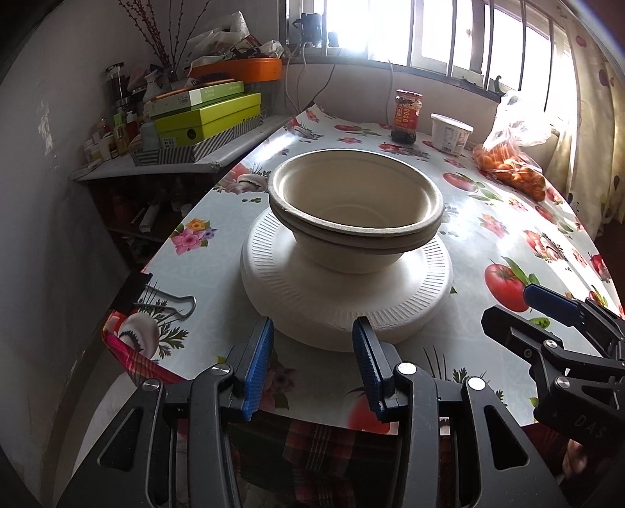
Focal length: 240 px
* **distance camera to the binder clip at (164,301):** 18.0 cm
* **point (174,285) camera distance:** 19.4 cm
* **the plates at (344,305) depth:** 16.0 cm
